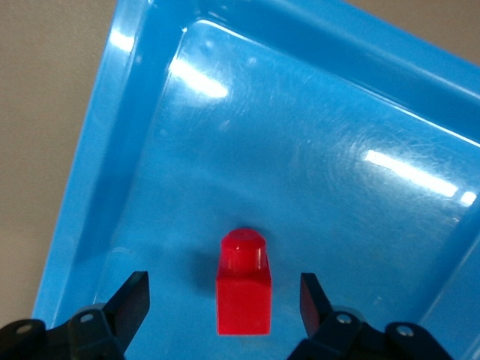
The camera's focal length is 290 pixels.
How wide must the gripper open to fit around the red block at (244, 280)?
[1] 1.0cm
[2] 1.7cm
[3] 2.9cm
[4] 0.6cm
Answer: 3
